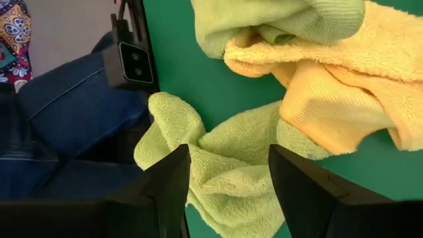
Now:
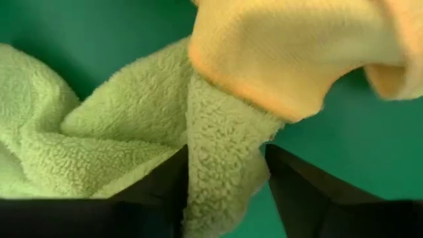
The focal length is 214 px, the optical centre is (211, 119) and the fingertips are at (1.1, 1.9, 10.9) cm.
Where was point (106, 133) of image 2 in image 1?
[223, 148]
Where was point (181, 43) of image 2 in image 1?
[271, 104]
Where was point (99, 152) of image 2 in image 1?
[214, 159]
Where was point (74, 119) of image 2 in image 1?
[209, 137]
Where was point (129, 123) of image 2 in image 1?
[237, 144]
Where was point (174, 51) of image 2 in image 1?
[268, 108]
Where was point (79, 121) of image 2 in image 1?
[211, 139]
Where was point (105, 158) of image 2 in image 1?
[216, 164]
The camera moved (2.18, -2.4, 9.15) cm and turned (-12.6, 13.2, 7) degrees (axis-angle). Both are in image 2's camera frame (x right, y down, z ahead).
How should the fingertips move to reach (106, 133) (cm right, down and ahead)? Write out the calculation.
Match in image 1: (223, 148)
Lens distortion: small
With the camera's turn undone = (223, 148) rotated by (12.6, -13.2, -7) degrees = (174, 102)
Disparity in x = 174 - 106 = 68 px
Pixels from centre = 174 - 211 = -37 px
Depth = (focal length * move right - pixels from centre * move ahead) / disparity = (214 * 2.18 - (-37) * 9.15) / 68 = (466.52 - (-338.55)) / 68 = 805.07 / 68 = 11.8 cm
Right of the camera = (x - centre x) * depth / focal length = (106 - 211) * 11.8 / 214 = -5.8 cm
Down from the camera = (y - centre y) * depth / focal length = (133 - 119) * 11.8 / 214 = 0.8 cm
Offset = (right, down, depth) - fingertips = (-5.8, 0.8, 11.8) - (1.1, 1.9, 10.9) = (-6.9, -1.1, 0.9) cm
Between the fingers? no
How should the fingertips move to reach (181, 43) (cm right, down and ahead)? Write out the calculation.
Match in image 1: (271, 104)
Lens distortion: small
With the camera's turn undone = (271, 104) rotated by (12.6, -13.2, -7) degrees = (216, 52)
Disparity in x = 216 - 181 = 35 px
Pixels from centre = 216 - 211 = 5 px
Depth = (focal length * move right - pixels from centre * move ahead) / disparity = (214 * 2.18 - 5 * 9.15) / 35 = (466.52 - 45.75) / 35 = 420.77 / 35 = 12.0 cm
Right of the camera = (x - centre x) * depth / focal length = (181 - 211) * 12.0 / 214 = -1.7 cm
Down from the camera = (y - centre y) * depth / focal length = (43 - 119) * 12.0 / 214 = -4.3 cm
Offset = (right, down, depth) - fingertips = (-1.7, -4.3, 12.0) - (1.1, 1.9, 10.9) = (-2.8, -6.2, 1.1) cm
Between the fingers? no
